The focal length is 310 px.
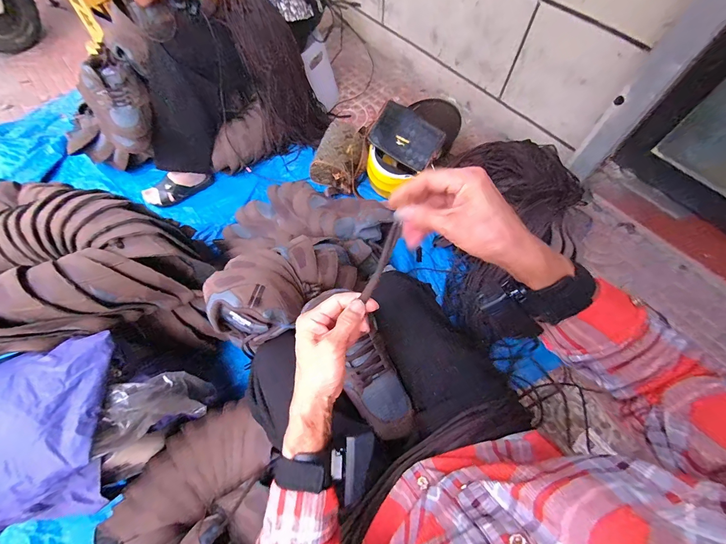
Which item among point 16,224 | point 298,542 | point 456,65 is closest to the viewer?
point 298,542

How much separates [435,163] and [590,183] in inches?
24.45

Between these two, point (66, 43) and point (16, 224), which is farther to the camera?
point (66, 43)

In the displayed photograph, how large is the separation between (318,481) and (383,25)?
1668 mm

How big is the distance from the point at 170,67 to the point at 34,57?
142.1 centimetres

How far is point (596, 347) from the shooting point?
28.1 cm

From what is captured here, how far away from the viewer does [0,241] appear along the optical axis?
618 mm

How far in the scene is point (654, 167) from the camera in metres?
1.091

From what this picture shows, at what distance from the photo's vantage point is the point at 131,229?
0.634 m

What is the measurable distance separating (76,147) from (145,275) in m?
0.883

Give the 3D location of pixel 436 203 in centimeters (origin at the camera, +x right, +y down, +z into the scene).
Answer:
(7.1, -6.7, 30.6)

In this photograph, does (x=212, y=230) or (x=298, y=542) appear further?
(x=212, y=230)

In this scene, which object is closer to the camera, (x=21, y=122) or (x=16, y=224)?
(x=16, y=224)

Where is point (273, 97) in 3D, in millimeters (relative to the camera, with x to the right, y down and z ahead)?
(-306, -598, 1075)

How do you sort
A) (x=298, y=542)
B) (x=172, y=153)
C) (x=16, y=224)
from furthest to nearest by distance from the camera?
1. (x=172, y=153)
2. (x=16, y=224)
3. (x=298, y=542)

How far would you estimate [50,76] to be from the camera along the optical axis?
154.9 centimetres

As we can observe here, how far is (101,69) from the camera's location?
847 mm

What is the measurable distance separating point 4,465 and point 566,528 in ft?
2.317

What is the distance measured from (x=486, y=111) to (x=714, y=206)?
2.676ft

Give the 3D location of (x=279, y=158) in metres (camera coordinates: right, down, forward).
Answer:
(-0.316, -0.431, 1.190)

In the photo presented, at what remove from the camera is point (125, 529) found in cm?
57.6

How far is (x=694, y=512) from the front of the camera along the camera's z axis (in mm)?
166

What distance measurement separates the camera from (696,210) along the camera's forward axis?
106.2 cm
